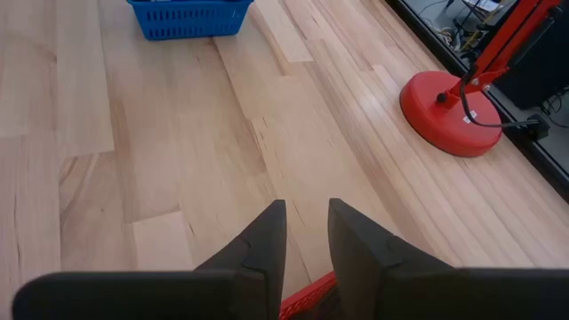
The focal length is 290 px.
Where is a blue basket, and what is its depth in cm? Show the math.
Location: (179, 19)
Edges: (138, 20), (243, 20)
Apparent size = 243 - 138 = 105 px
Actual size ~ 13.0 cm
Depth = focal length * actual size / apparent size = 290 * 13.0 / 105 = 35.9 cm
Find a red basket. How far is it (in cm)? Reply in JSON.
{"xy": [303, 300], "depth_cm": 19.6}
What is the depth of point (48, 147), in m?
0.264
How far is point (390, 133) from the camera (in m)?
0.381
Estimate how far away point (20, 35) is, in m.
0.327
